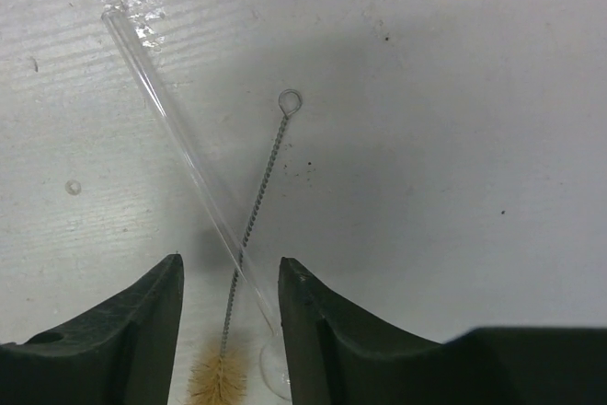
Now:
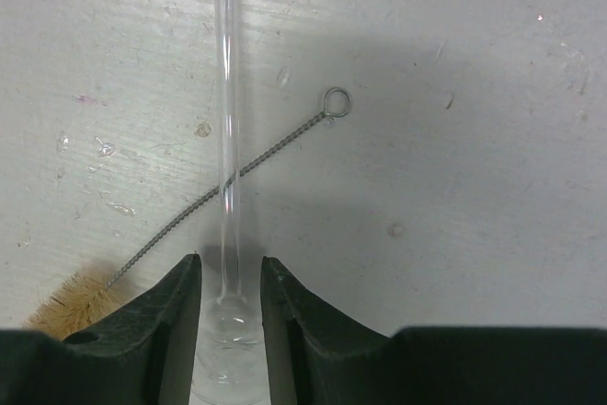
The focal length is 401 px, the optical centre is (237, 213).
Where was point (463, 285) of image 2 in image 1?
[158, 208]
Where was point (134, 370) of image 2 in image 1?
on the gripper
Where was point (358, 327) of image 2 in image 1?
on the gripper
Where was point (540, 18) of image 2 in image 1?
out of view
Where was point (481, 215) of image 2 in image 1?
[126, 143]
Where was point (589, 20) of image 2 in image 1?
out of view
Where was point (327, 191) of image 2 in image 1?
out of view
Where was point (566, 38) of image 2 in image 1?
out of view
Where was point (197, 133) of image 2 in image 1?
out of view
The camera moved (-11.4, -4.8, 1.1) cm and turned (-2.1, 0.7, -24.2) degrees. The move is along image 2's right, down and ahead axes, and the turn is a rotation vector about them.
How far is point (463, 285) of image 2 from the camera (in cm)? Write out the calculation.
Match in image 1: (158, 208)
Lens distortion: small
With the camera's turn undone = (158, 208) rotated by (2.1, -0.7, 24.2) degrees = (165, 161)
Disparity in x = 165 - 463 = -298 px
Pixels from centre = 165 - 237 = -72 px
Depth = (focal length · move right - pixels from centre · move ahead) / disparity = (401 · (-11.4) - (-72) · 1.1) / (-298) = (-4571.4 - (-79.2)) / (-298) = -4492.2 / (-298) = 15.1 cm
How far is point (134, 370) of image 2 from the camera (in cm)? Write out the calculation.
Match in image 1: it moves with the camera, so can't triangulate
Estimated depth ≈ 5.3 cm
